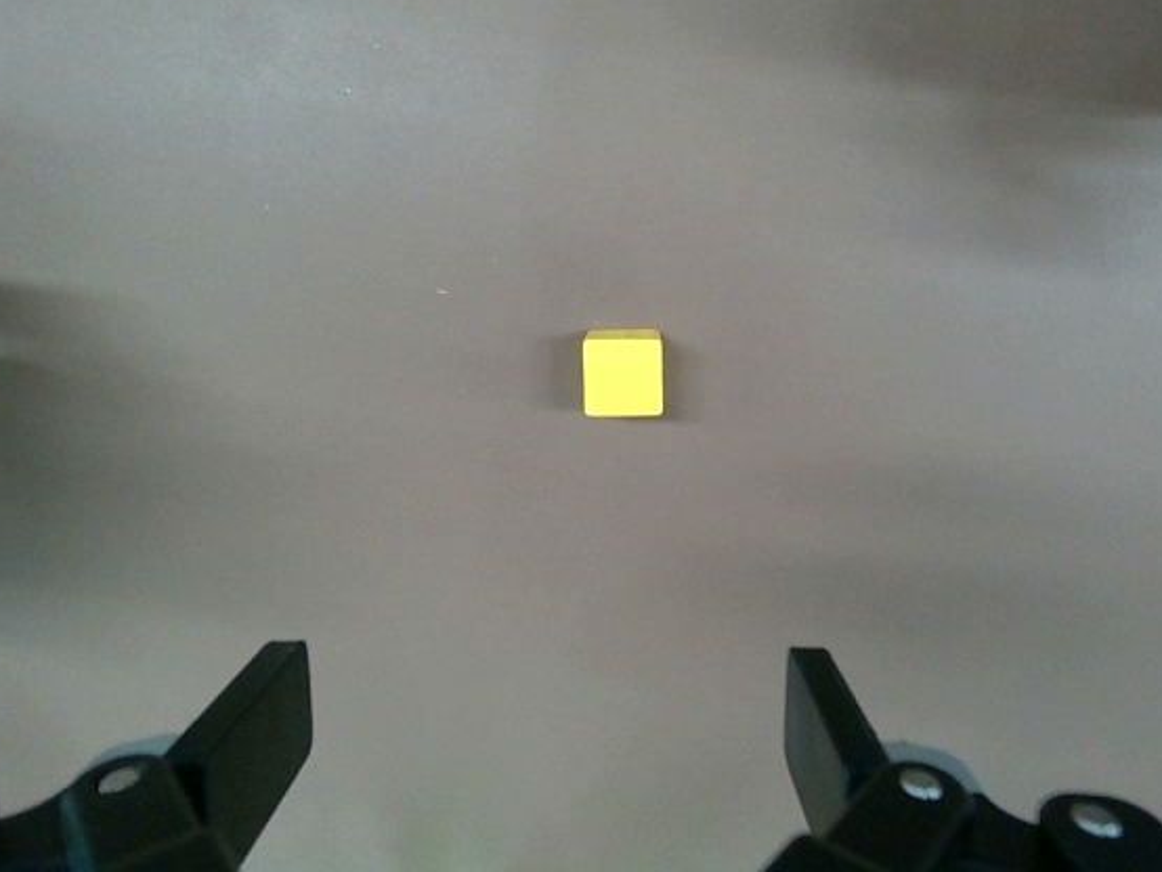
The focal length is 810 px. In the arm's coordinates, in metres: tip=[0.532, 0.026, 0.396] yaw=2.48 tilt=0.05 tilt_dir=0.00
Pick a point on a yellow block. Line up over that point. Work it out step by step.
Yellow block: at (619, 359)
Going straight down, the gripper lands at: (609, 383)
Offset right in the picture ~ 0.007 m
Offset up in the picture ~ 0.016 m
Picture right, in the arm's axes = (cos(yaw), sin(yaw)) = (cos(2.48), sin(2.48)) = (-0.789, 0.614)
Picture up, in the arm's axes = (-sin(yaw), cos(yaw)) = (-0.614, -0.789)
Move = offset right * picture right + offset up * picture up = 0.007 * (-0.789, 0.614) + 0.016 * (-0.614, -0.789) = (-0.015, -0.008) m
New position = tip + move = (0.532, 0.026) + (-0.015, -0.008) = (0.517, 0.018) m
Length of the move = sqrt((-0.015)**2 + (-0.008)**2) = 0.017 m
Lined up to begin with (within 0.02 m)? 0.017 < 0.02, so yes
